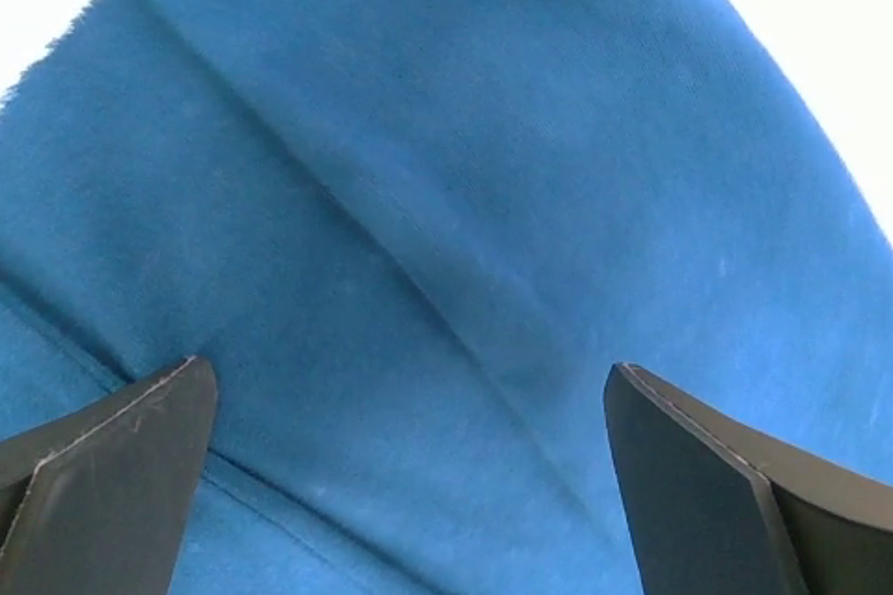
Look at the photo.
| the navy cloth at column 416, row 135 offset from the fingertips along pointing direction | 0.037 m |
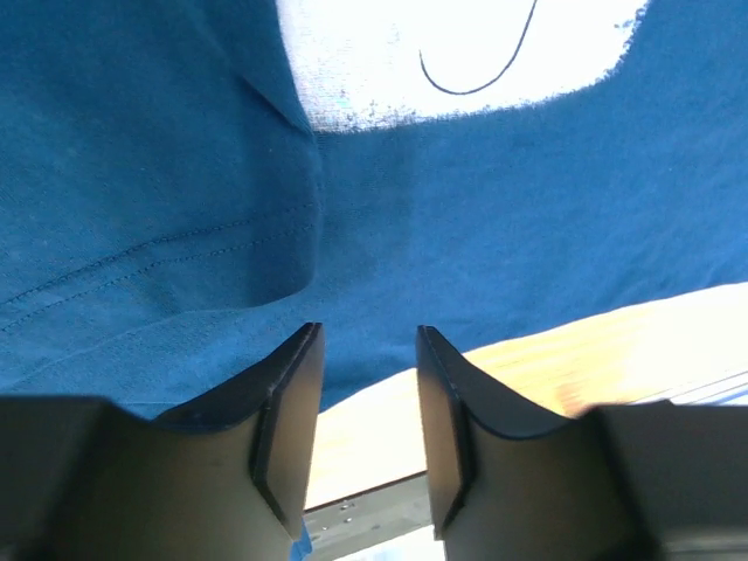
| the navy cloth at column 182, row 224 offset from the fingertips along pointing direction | 0.013 m |
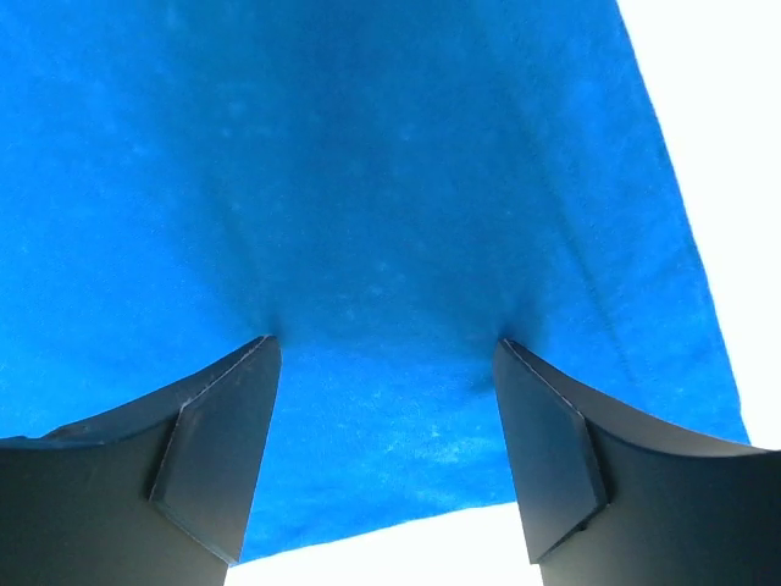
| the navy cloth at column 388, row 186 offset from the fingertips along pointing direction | 0.019 m |
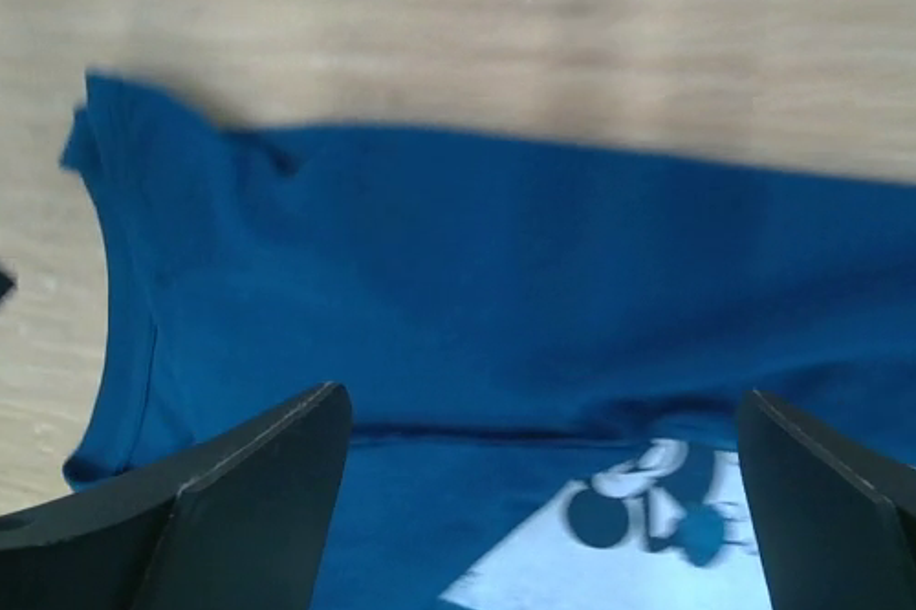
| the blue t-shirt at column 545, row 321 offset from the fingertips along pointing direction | 0.084 m |
